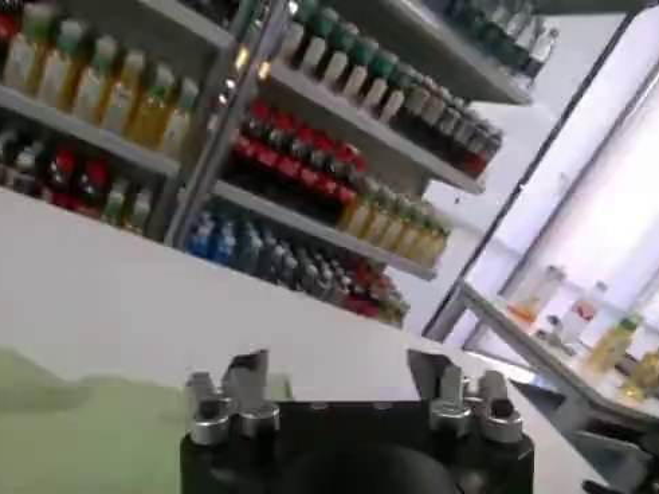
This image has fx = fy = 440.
How far is pixel (x=416, y=202) from where the picture was taken (m)? 1.59
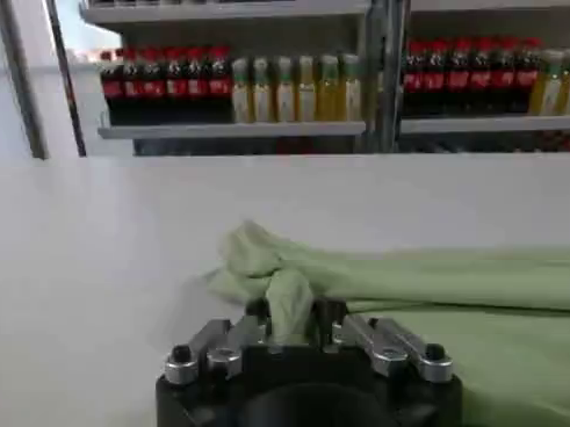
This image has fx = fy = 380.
How far is pixel (x=460, y=45) from where the picture was taken (m)? 1.24
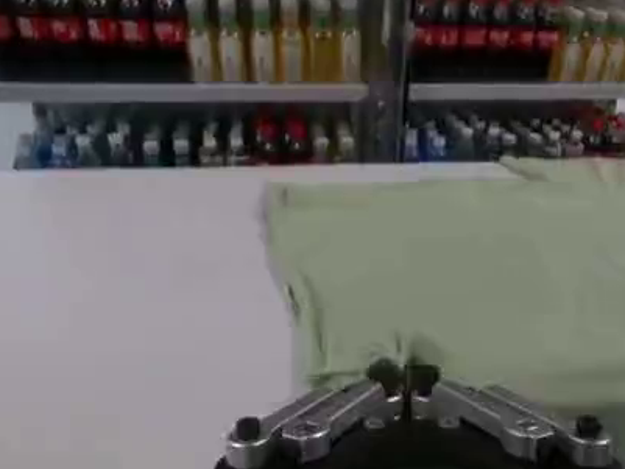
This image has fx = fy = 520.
How far is pixel (x=536, y=24) from where the picture was taken (m)? 1.34
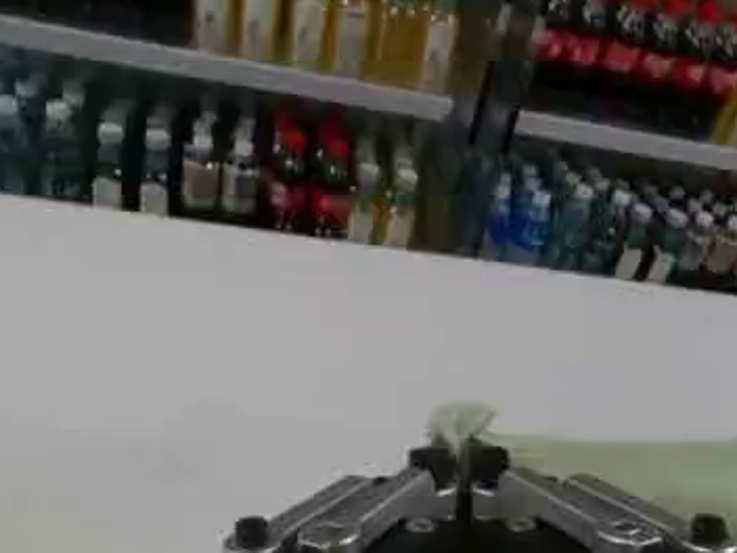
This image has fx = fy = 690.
How far is pixel (x=570, y=371) from where the picture was taken (m)? 0.42
